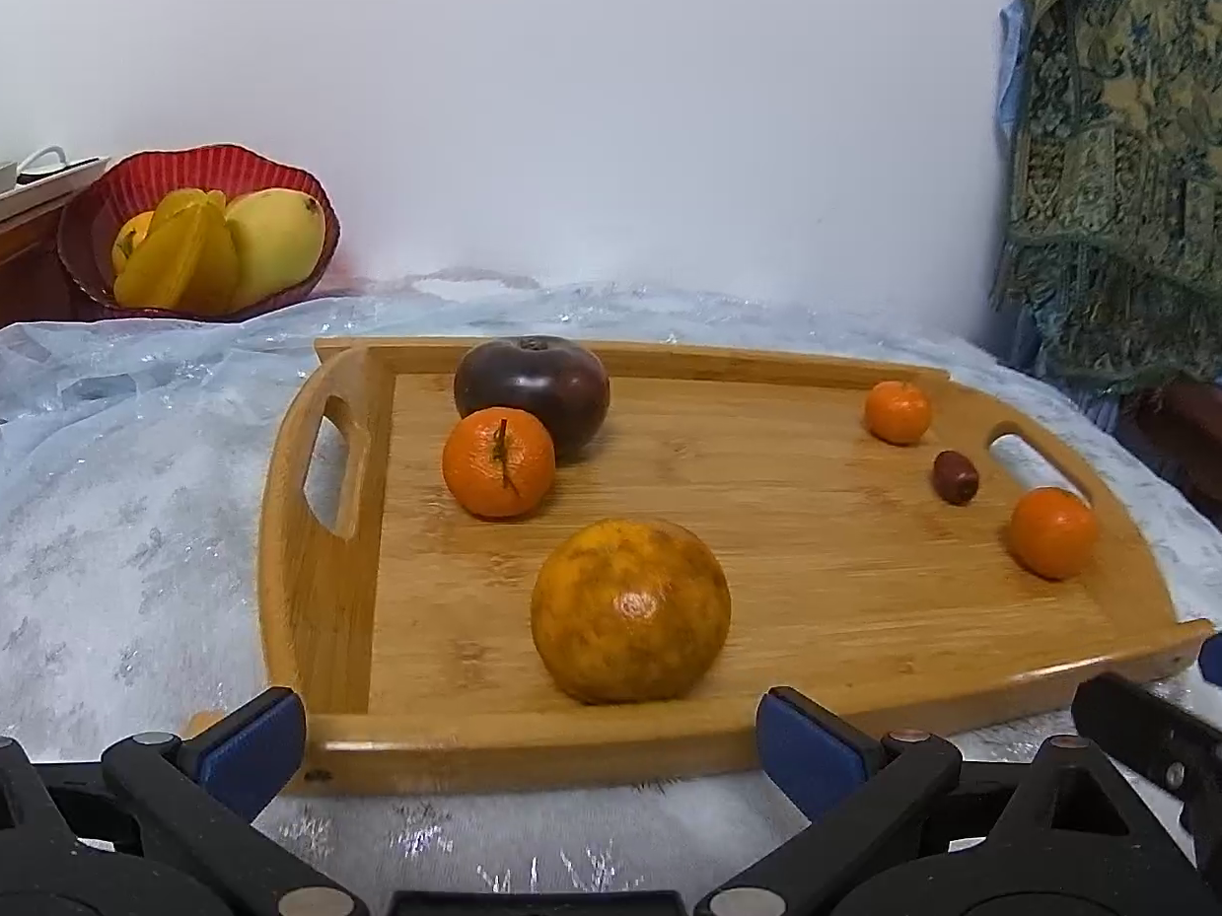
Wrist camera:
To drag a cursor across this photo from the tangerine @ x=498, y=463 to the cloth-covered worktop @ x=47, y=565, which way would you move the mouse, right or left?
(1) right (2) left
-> 2
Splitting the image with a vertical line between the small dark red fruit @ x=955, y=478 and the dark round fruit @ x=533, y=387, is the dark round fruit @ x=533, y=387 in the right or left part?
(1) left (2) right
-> 1
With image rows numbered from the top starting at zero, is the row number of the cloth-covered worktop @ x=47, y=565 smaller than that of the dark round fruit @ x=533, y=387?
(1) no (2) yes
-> 1
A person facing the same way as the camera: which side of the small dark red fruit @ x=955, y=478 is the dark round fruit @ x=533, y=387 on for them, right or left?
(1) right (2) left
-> 2
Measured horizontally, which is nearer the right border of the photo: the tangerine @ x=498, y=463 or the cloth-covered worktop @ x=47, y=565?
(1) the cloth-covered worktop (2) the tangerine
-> 2
